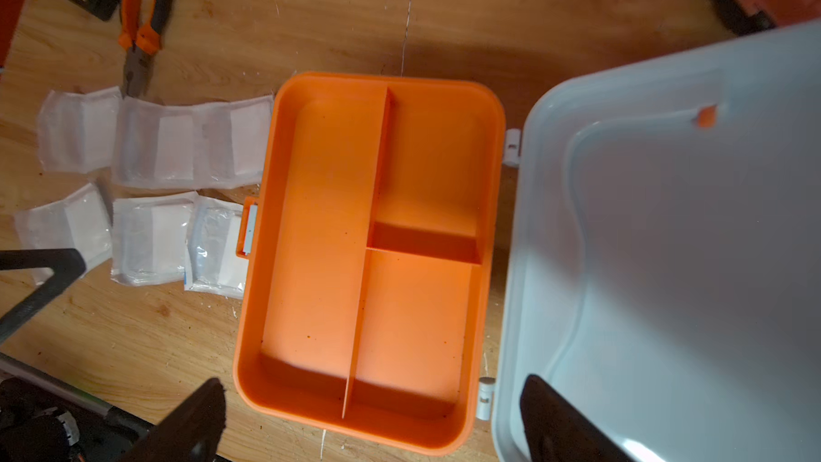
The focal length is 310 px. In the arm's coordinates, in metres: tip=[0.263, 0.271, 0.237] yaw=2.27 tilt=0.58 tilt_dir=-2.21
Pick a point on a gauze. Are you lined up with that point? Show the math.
Gauze: at (155, 237)
Spot straight below the gripper: (402, 315)
Gap right in the picture ≈ -0.297 m
Gap up in the picture ≈ 0.056 m
Picture right, in the arm's axes = (cos(yaw), sin(yaw)) = (cos(2.27), sin(2.27)) = (-0.644, 0.765)
Picture up, in the arm's axes = (-sin(yaw), cos(yaw)) = (-0.765, -0.644)
Move = gap right × picture right + gap up × picture up = -0.297 × (-0.644, 0.765) + 0.056 × (-0.765, -0.644) = (0.148, -0.263) m
Target = tip + move = (0.263, 0.271) + (0.148, -0.263) = (0.411, 0.008) m
Distance to move = √(0.148² + (-0.263)²) = 0.302 m
Lined up (within 0.02 m)? 0.302 ≥ 0.02, so no
